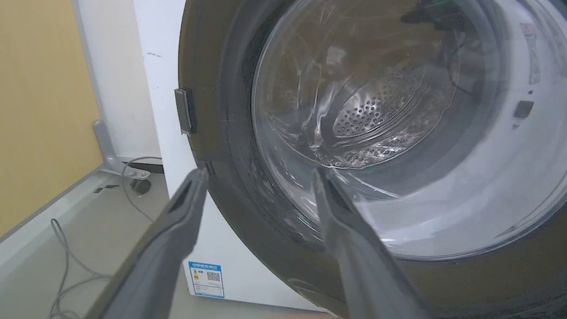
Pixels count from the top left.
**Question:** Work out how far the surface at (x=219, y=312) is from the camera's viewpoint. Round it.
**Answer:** 57 centimeters

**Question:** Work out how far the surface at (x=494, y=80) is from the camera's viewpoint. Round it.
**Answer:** 34 centimeters

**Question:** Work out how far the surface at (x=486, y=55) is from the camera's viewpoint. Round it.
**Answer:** 33 centimeters

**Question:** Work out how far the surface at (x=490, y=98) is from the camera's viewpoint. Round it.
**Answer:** 35 centimeters

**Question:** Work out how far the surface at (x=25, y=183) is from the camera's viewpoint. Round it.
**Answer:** 68 centimeters

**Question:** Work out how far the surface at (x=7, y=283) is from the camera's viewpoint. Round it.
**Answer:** 60 centimeters

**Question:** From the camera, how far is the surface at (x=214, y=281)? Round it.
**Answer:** 54 centimeters

